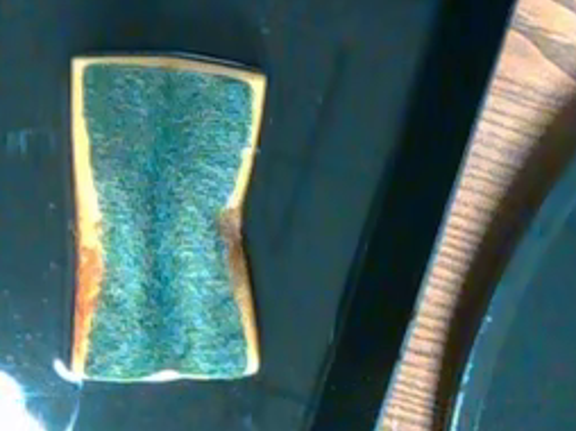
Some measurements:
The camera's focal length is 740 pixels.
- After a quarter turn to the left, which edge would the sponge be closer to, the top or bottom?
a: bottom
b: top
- a
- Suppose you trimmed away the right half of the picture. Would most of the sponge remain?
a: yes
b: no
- a
